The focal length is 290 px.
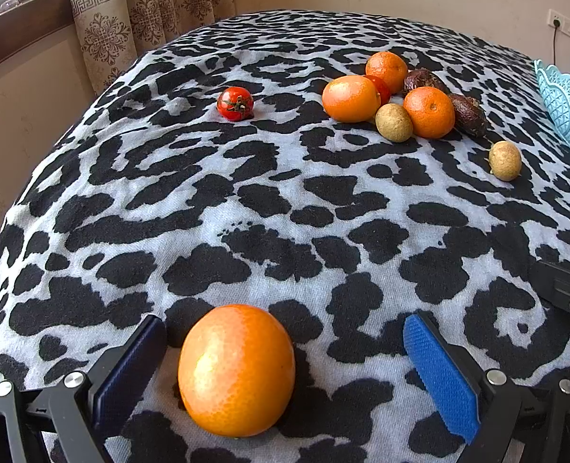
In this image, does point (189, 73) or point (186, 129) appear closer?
point (186, 129)

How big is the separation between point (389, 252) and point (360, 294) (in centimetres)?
2.5

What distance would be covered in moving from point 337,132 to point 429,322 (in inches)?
5.59

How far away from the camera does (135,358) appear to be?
7.8 cm

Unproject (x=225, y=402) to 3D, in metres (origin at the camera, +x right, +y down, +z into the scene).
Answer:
(-0.016, 0.046, 0.068)

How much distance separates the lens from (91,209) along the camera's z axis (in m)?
0.14

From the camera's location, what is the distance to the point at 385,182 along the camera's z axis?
0.15m

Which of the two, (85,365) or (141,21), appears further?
(141,21)

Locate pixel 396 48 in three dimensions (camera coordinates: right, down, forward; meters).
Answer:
(0.144, -0.237, 0.304)

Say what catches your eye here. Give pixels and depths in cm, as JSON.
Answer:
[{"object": "tan fruit", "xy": [394, 123], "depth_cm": 17.2}]

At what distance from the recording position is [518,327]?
9.8 cm

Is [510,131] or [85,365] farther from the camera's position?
[510,131]

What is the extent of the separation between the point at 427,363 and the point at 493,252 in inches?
3.07

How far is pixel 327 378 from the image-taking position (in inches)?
3.80

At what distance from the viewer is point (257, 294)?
0.12 m

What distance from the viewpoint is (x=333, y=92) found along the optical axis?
0.18 metres

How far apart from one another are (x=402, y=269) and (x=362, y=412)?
6.3cm

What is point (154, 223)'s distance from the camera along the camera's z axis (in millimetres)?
138
